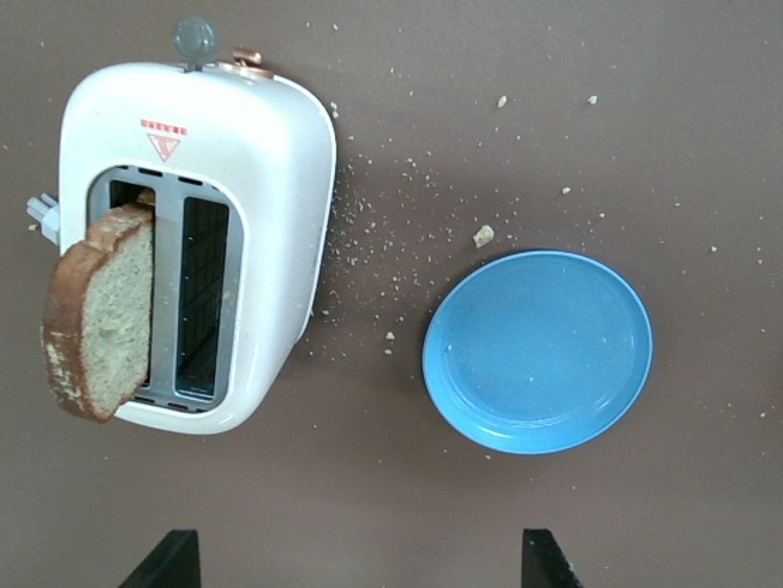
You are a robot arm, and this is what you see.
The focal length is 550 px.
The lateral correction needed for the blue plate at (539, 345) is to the right.
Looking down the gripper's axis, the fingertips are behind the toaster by 13.2 cm.
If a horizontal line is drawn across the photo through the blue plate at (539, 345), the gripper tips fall below it.
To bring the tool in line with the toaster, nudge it left.
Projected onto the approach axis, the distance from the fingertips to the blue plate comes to 33.2 cm.
